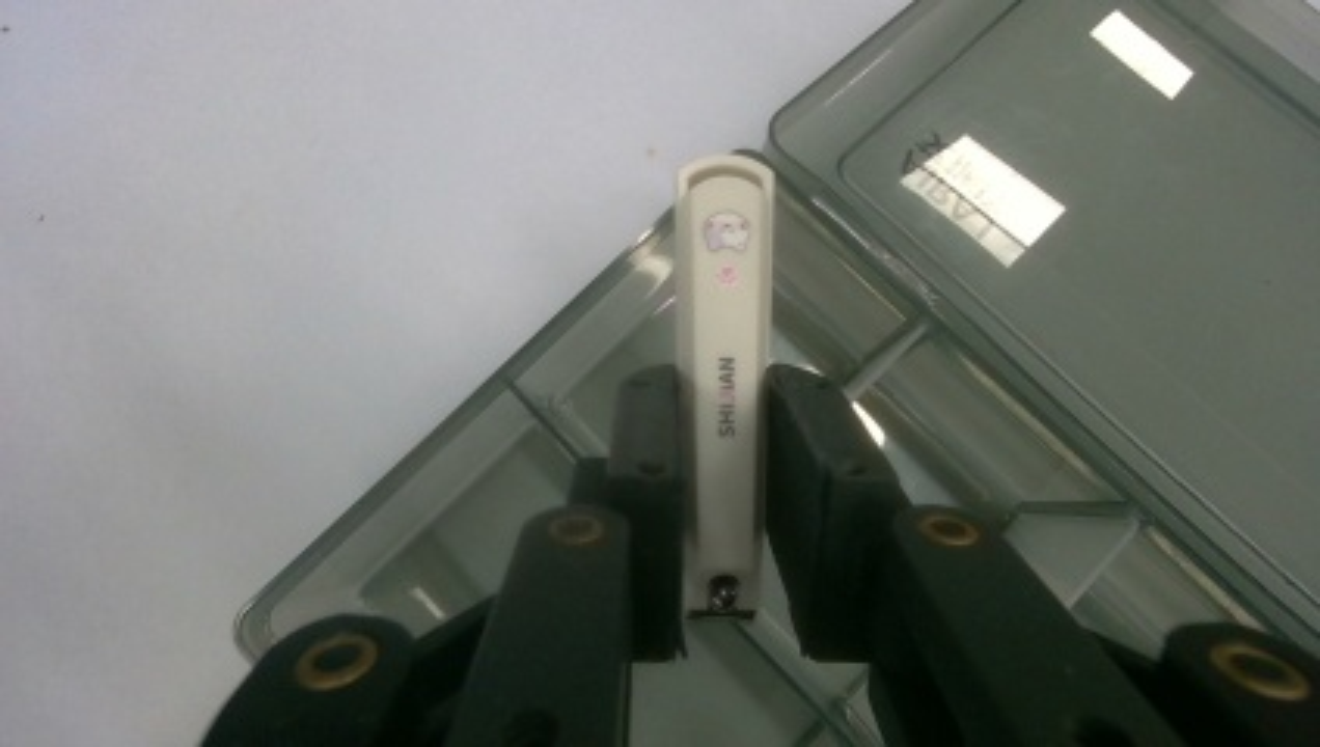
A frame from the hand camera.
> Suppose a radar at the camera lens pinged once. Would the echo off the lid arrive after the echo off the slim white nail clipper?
Yes.
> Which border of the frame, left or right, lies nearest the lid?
Right.
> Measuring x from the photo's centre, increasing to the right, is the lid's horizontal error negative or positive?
Positive.
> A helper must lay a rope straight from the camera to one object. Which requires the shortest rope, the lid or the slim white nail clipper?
The slim white nail clipper.
